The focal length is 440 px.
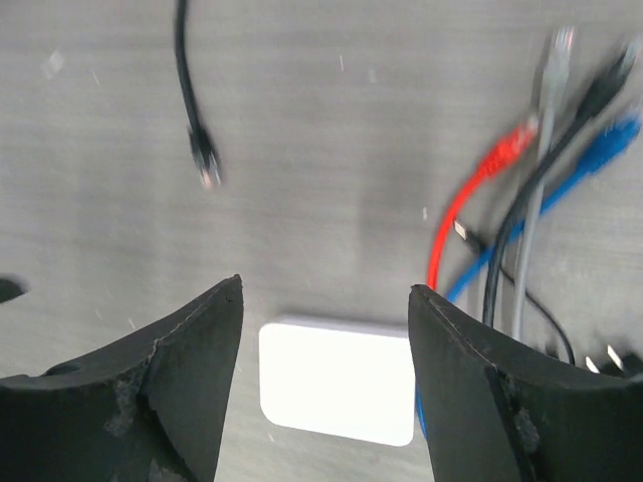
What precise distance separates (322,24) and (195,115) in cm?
10.6

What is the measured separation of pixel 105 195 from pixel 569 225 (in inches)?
12.95

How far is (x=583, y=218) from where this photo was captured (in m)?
0.242

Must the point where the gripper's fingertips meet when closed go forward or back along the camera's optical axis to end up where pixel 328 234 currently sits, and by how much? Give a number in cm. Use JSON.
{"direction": "forward", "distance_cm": 14.2}

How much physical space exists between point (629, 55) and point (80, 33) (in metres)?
0.366

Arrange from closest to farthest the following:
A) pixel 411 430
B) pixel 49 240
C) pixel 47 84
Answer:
pixel 411 430 → pixel 47 84 → pixel 49 240

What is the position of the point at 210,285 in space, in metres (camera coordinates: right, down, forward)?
(-0.083, 0.033, 0.326)

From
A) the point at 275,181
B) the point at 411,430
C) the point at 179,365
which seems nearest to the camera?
the point at 179,365

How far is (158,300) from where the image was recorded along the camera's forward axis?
34.4cm

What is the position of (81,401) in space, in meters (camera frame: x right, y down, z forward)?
(-0.031, 0.021, 0.057)

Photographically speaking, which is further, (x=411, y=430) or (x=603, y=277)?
(x=411, y=430)

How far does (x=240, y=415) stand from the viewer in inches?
13.18

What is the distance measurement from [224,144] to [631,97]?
246mm

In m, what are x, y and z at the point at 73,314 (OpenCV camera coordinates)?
(-0.213, 0.063, 0.374)

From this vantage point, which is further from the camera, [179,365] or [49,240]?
[49,240]

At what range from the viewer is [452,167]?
0.853 ft

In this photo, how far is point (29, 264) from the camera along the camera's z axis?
383 mm

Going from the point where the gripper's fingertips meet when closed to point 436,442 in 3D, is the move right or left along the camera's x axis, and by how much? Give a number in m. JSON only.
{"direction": "right", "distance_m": 0.029}

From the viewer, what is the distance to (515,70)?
242mm

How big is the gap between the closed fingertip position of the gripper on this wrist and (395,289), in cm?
14.2

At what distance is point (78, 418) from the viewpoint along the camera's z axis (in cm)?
5.6

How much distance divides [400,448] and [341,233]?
0.154m

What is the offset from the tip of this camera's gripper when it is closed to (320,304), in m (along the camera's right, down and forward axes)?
(0.000, 0.027, 0.151)

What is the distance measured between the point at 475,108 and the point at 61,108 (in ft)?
1.026

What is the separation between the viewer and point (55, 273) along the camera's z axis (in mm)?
374

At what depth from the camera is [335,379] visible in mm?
280
